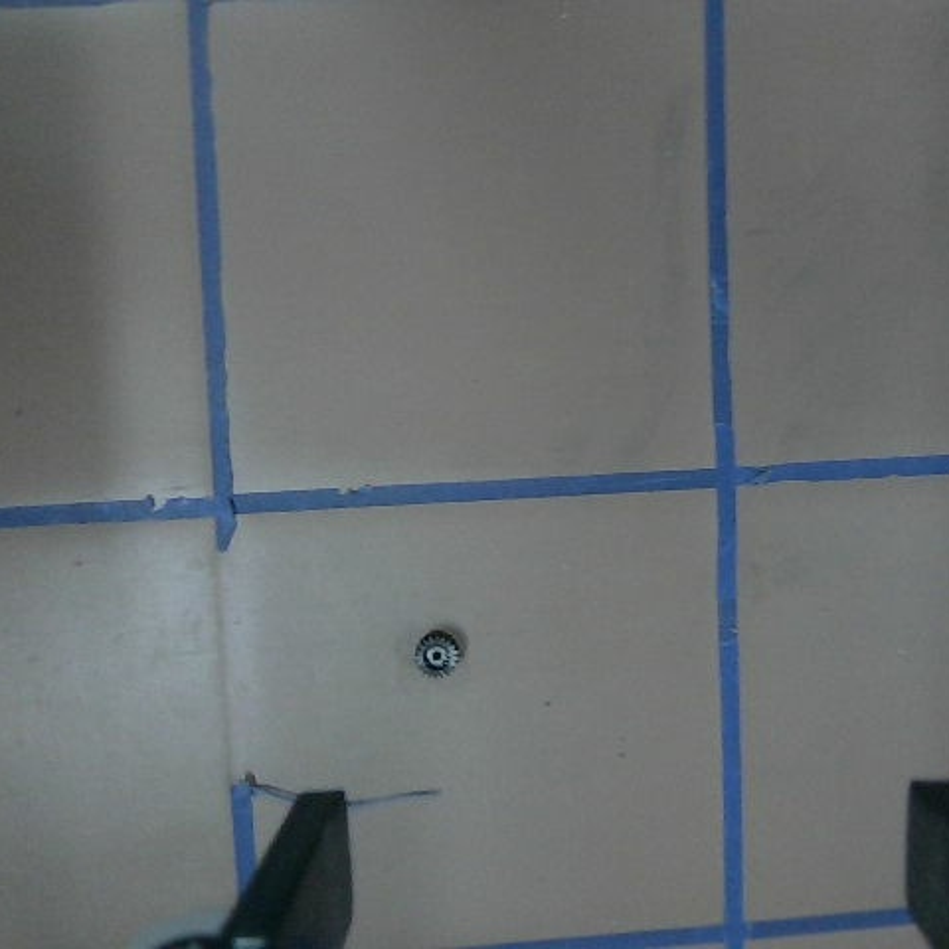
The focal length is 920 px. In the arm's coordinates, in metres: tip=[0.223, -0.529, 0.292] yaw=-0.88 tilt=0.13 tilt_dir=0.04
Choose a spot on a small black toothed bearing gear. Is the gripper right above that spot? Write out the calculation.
Small black toothed bearing gear: pixel (437, 653)
Going straight down, the gripper lands at: (535, 584)
Offset right in the picture ≈ -0.049 m
Offset up in the picture ≈ -0.032 m
Picture right, in the arm's axes = (cos(yaw), sin(yaw)) = (cos(-0.88), sin(-0.88)) = (0.637, -0.771)
Picture up, in the arm's axes = (-sin(yaw), cos(yaw)) = (0.771, 0.637)
Move = offset right × picture right + offset up × picture up = -0.049 × (0.637, -0.771) + (-0.032) × (0.771, 0.637) = (-0.056, 0.017) m
Goal = tip + move = (0.223, -0.529) + (-0.056, 0.017) = (0.167, -0.512) m
Length of the move = √((-0.056)² + 0.017²) = 0.059 m
Lined up (within 0.02 m)? 0.059 ≥ 0.02, so no
